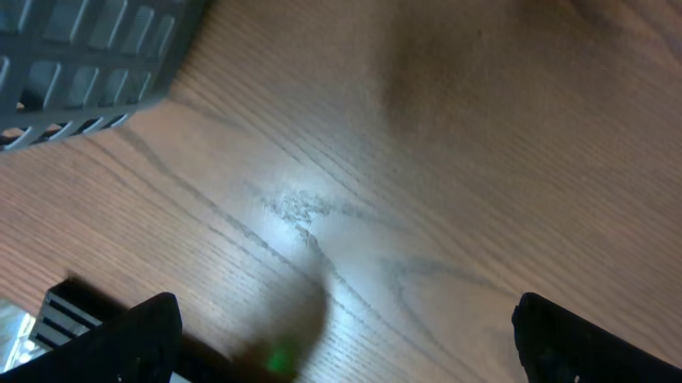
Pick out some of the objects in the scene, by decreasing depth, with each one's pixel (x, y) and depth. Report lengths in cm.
- black plastic object: [71, 309], 28.8 cm
- black plastic object: [68, 68], 15.4 cm

